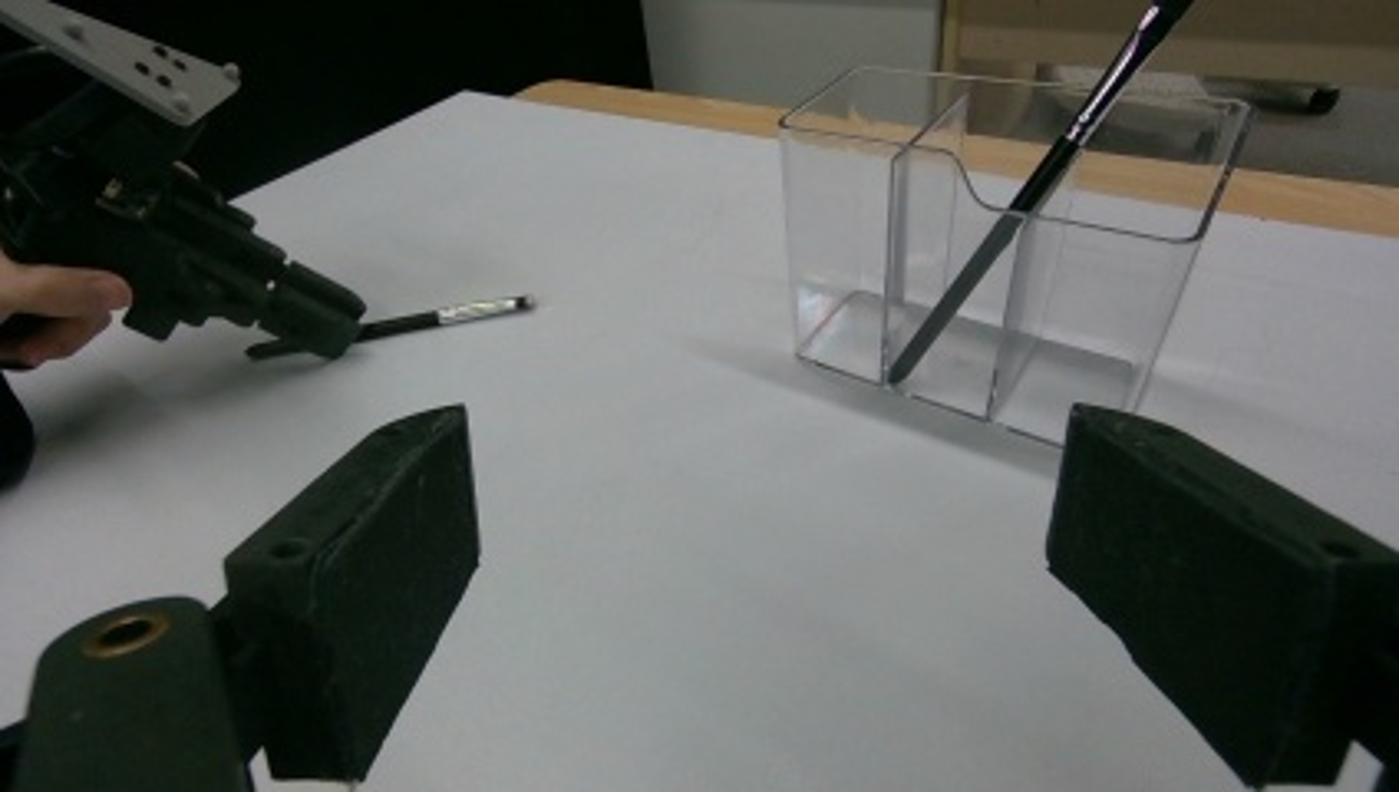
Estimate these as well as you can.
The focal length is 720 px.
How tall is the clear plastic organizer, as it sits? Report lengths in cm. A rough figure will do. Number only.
10
